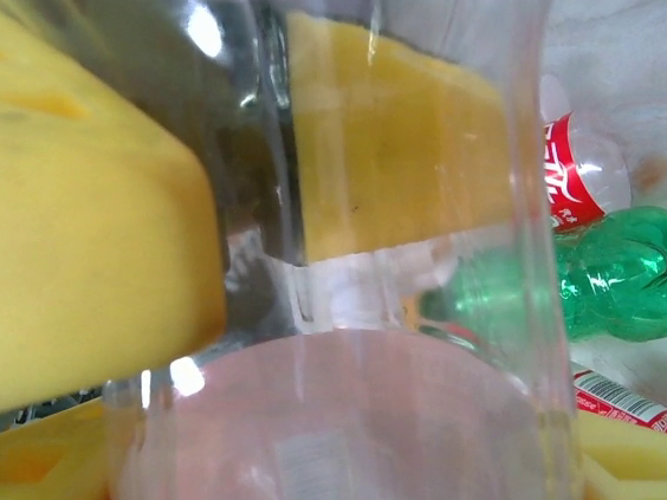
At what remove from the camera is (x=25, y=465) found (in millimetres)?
70

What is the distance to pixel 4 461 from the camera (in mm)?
69

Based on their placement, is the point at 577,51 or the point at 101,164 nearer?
the point at 101,164

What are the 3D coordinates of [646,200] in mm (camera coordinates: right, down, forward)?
(170, -27, 253)

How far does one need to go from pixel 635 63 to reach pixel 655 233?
0.13 metres

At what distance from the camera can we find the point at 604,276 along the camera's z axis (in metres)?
0.21

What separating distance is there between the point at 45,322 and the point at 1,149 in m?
0.01

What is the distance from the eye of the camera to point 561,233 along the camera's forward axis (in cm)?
24.0

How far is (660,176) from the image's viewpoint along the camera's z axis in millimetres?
250

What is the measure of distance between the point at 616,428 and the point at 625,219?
0.551ft

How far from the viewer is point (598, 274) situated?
8.31 inches

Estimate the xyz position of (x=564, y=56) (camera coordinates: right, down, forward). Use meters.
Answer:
(0.157, -0.132, 0.313)

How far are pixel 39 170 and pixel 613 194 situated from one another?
282 mm

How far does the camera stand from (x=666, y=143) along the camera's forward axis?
251 millimetres

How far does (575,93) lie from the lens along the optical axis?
0.30m

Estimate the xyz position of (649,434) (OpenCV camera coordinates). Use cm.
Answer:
(4.9, 2.9, 7.3)

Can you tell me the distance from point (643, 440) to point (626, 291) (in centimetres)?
15.4

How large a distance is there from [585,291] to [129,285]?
0.733 feet

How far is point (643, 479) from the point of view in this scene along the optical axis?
74 millimetres

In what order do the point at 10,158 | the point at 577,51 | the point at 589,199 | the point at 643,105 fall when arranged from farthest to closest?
1. the point at 577,51
2. the point at 643,105
3. the point at 589,199
4. the point at 10,158

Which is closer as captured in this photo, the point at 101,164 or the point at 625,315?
the point at 101,164

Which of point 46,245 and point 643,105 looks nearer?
point 46,245

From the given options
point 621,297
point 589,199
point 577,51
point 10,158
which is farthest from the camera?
point 577,51
